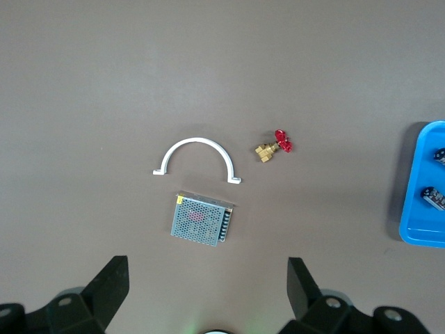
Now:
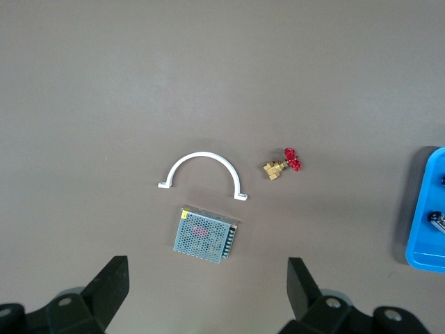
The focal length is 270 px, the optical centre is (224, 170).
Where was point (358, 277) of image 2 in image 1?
[354, 255]
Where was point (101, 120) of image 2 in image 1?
[94, 111]
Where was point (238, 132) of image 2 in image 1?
[228, 116]
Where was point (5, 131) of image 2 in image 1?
[3, 126]
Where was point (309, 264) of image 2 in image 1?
[305, 244]
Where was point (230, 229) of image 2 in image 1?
[225, 212]
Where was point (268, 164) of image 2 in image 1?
[259, 147]
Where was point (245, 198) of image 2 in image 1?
[238, 182]
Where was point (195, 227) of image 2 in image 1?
[191, 211]
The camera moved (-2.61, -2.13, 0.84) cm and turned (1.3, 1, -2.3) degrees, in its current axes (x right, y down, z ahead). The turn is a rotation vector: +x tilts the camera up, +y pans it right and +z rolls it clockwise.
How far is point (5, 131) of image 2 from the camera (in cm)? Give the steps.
In image 1: (3, 126)
Lens distortion: small
With the camera's turn undone = (3, 126) rotated by (-1.3, -1, 2.3) degrees = (-2, 123)
Shift in y = 123 − 131 = -8 px, too small to triangulate
Estimated depth ≈ 64.0 cm
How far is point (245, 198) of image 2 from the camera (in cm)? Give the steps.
In image 1: (238, 182)
Lens distortion: small
With the camera's turn undone = (238, 182) rotated by (-1.3, -1, 2.3) degrees = (233, 189)
Shift in x = 233 − 245 = -12 px
Pixels from centre = 233 − 224 = 9 px
Depth = (focal length × move right − pixels from centre × move ahead) / shift = (270 × (-2.61) − 9 × 0.84) / (-12) = (-704.7 − 7.56) / (-12) = -712.26 / (-12) = 59.4 cm
